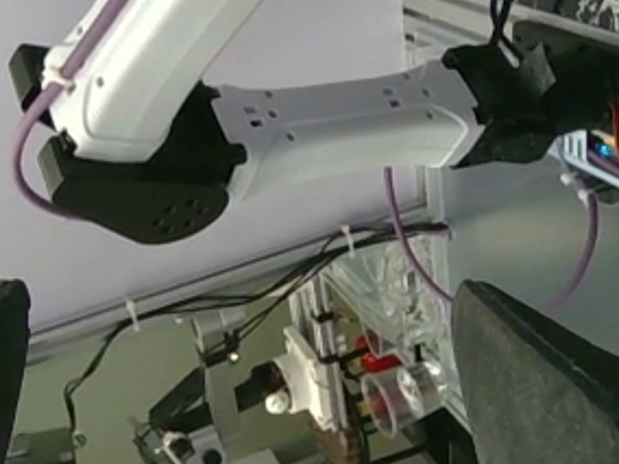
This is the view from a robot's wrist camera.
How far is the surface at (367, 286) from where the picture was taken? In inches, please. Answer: Estimated at 51.1 in.
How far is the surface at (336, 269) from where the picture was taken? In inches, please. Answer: Estimated at 56.0 in.
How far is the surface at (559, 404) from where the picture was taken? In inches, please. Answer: Estimated at 3.9 in.
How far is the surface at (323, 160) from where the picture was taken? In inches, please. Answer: Estimated at 21.5 in.
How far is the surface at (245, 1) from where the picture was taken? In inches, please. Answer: Estimated at 15.1 in.
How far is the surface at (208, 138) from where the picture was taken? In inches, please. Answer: Estimated at 19.1 in.
